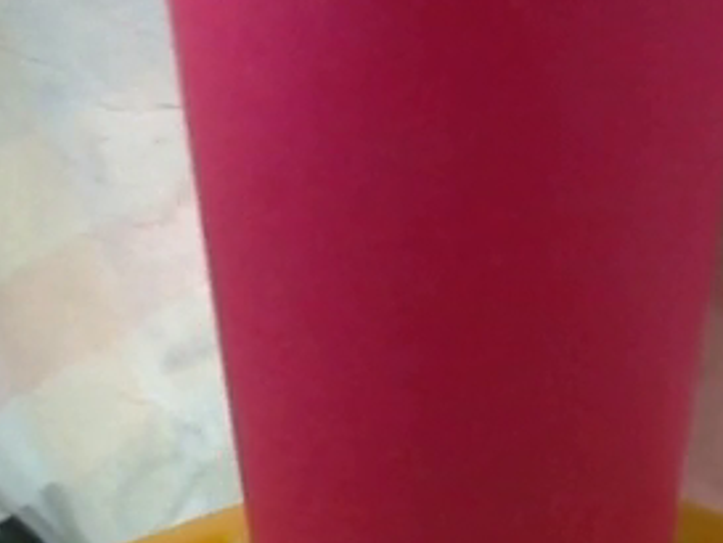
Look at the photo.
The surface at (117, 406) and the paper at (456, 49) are 26.8 cm apart.
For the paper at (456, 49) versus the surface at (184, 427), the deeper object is the surface at (184, 427).
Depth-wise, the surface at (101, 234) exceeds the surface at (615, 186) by 19.1 cm.
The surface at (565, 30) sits 4.5 cm from the camera.
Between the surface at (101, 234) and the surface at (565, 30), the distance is 20.7 cm.
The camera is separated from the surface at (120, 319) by 26.1 cm.
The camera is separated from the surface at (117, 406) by 29.9 cm.
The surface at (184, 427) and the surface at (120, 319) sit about 3.1 cm from each other.
